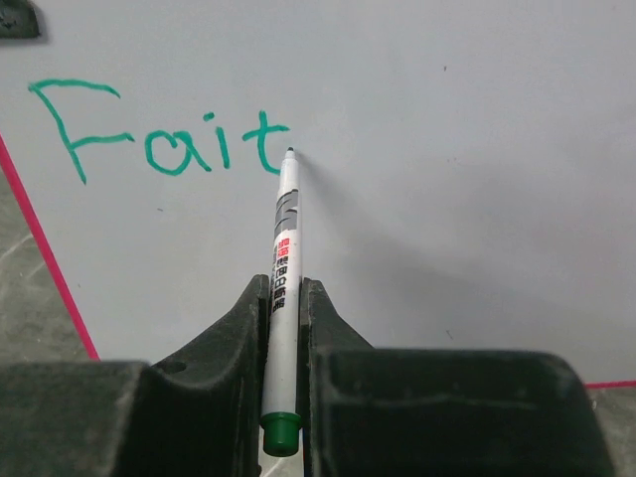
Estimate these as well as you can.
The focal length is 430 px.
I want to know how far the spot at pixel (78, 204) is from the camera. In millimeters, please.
Approximately 215 millimeters
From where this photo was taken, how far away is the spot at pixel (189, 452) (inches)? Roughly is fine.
Approximately 2 inches
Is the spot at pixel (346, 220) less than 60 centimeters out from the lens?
Yes
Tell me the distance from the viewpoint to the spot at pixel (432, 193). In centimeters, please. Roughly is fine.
Approximately 23 centimeters
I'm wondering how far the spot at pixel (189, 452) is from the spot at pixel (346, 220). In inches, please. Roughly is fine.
Approximately 7 inches
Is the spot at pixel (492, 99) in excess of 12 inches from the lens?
No
